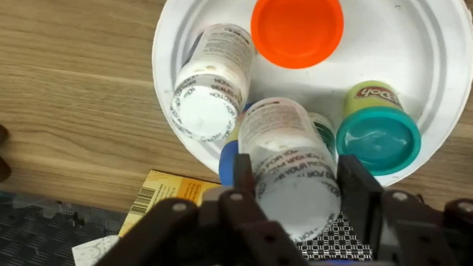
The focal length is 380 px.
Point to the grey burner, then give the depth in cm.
There isn't a grey burner in this view.
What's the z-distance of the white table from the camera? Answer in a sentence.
I'd need a view that shows the white table, and this one doesn't.
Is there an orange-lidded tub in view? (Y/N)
Y.
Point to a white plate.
(404, 47)
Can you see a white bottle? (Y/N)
Y.
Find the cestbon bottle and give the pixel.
I can't find the cestbon bottle in this picture.
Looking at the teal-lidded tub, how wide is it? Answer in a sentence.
Width-wise, the teal-lidded tub comes in at 4.7 centimeters.
